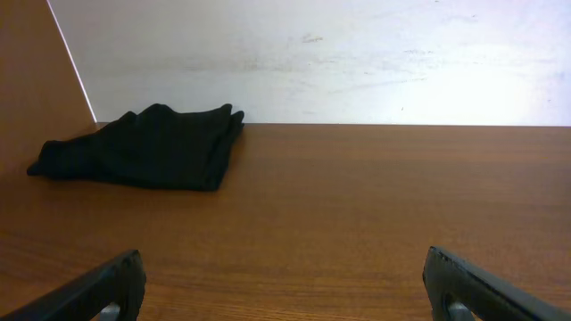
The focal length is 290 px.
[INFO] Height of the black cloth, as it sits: 1.6 inches
